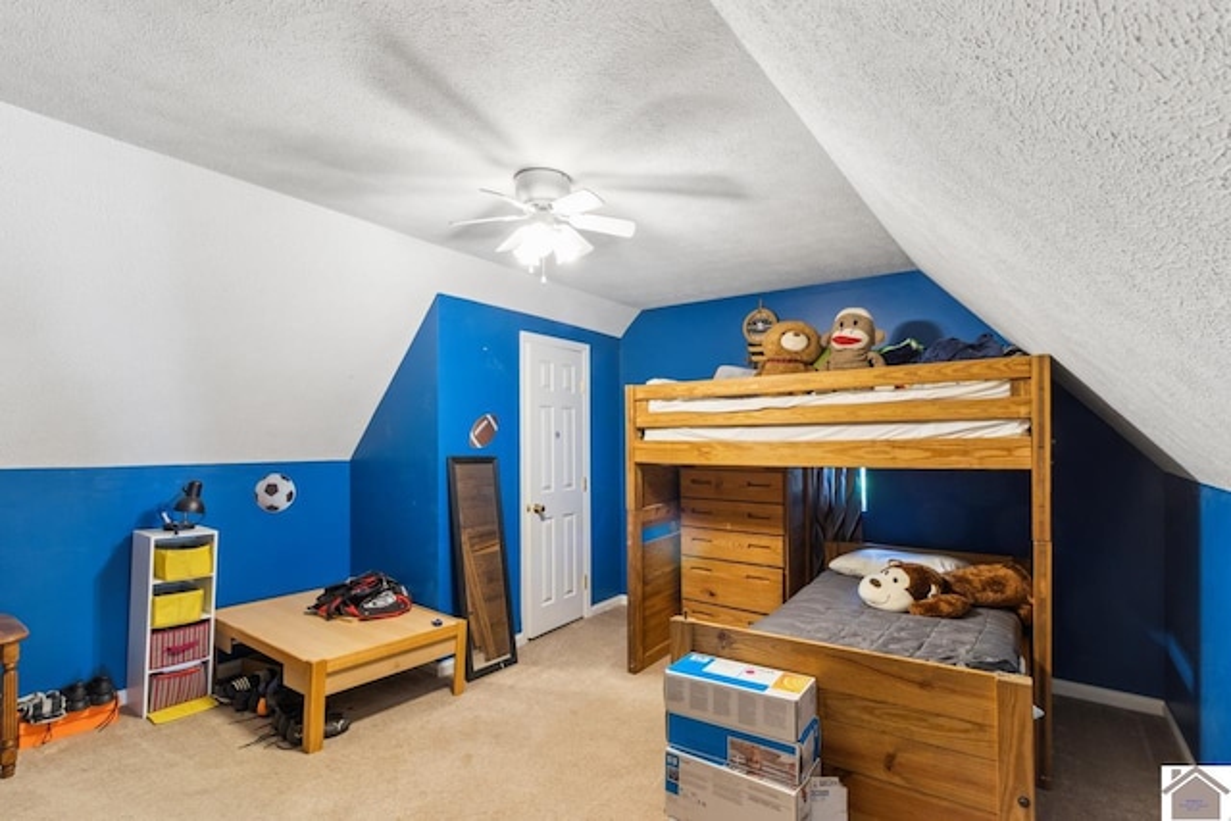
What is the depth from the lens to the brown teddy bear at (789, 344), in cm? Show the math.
Edges: (761, 347), (822, 347)
True size across the view: about 31.1 cm
Size in the image = 822 - 761 = 61 px
Focal length: about 600 px
Depth = focal length * true size / size in the image = 600 * 31.1 / 61 = 305.9 cm
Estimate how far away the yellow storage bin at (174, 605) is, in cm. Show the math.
Edges: (151, 612), (205, 604)
True size across the view: about 26.8 cm
Size in the image = sqrt((205 - 151)^2 + (612 - 604)^2) = 55 px
Depth = focal length * true size / size in the image = 600 * 26.8 / 55 = 292.4 cm
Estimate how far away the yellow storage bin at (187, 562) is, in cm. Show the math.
Edges: (153, 565), (213, 560)
True size across the view: about 29.7 cm
Size in the image = sqrt((213 - 153)^2 + (565 - 560)^2) = 60 px
Depth = focal length * true size / size in the image = 600 * 29.7 / 60 = 297.0 cm
